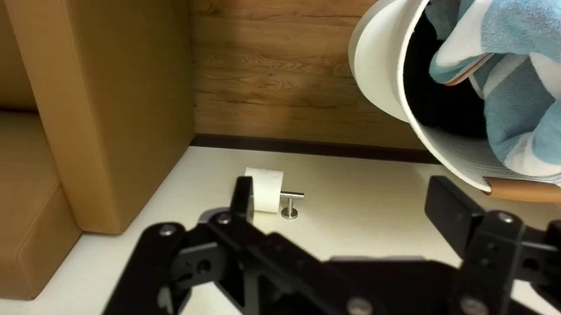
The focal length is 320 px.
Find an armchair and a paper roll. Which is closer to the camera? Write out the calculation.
Armchair: pixel (131, 96), depth ≈ 76.2 cm
Paper roll: pixel (266, 193), depth ≈ 86.9 cm
Compare the depths: 76.2 < 86.9
Closer: armchair
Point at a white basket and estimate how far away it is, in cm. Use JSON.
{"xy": [378, 68], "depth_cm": 76.6}
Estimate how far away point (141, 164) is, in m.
0.846
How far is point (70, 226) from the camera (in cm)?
73.8
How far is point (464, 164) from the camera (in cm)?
54.2
